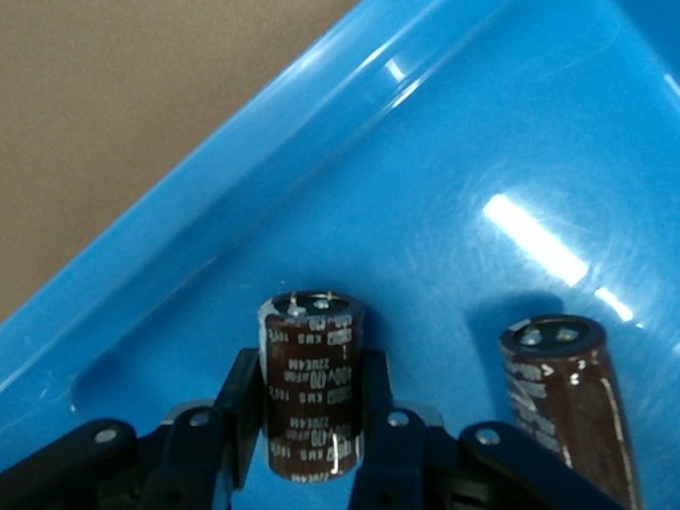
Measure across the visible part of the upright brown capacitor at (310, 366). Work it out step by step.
Actual size ≈ 5.2 cm
Edge pixels: (310, 292), (310, 482)
Size in pixels = 482 − 292 = 190 px
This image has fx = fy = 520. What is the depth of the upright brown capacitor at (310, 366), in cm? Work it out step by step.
Distance from the camera = focal length × actual size ÷ size in pixels = 520 × 5.2 ÷ 190 = 14.2 cm
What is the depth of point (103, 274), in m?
0.135
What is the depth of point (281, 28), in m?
0.157
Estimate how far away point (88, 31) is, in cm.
15.8
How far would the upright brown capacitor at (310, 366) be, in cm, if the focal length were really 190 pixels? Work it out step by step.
Distance from the camera = focal length × actual size ÷ size in pixels = 190 × 5.2 ÷ 190 = 5.2 cm
